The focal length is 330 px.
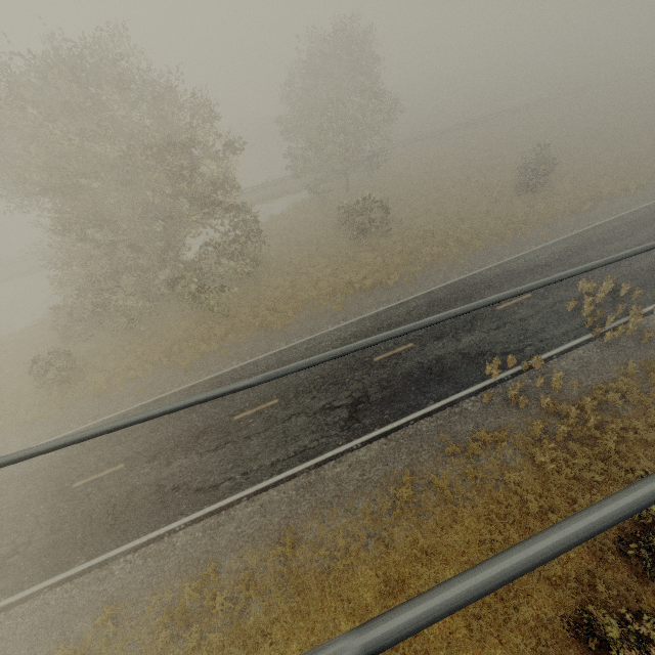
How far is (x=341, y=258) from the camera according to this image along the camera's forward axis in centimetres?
2556

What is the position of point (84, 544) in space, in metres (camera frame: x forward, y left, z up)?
(12.51, 9.28, -8.31)

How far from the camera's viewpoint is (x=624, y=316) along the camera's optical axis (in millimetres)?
15852

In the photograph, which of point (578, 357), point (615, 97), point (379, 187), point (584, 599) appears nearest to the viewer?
point (584, 599)

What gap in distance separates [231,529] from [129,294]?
50.7ft

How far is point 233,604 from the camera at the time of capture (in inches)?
411

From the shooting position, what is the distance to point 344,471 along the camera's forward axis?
1295 centimetres

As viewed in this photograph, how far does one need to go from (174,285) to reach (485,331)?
55.9 feet

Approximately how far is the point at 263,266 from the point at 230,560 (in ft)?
67.4

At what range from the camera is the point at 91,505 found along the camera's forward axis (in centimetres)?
1362

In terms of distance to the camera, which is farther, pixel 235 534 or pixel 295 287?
pixel 295 287

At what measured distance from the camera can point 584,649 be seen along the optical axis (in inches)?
329

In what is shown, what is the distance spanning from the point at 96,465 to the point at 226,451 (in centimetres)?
632

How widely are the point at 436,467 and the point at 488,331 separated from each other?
781cm

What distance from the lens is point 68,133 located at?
14820 mm

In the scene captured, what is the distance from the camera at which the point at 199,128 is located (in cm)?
1747

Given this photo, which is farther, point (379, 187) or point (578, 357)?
point (379, 187)

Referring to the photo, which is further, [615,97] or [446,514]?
[615,97]

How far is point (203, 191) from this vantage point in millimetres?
16766

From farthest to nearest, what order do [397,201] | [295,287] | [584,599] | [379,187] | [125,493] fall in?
[379,187] > [397,201] > [295,287] > [125,493] > [584,599]

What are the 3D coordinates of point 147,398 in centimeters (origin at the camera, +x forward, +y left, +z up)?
(1805, 990, -392)
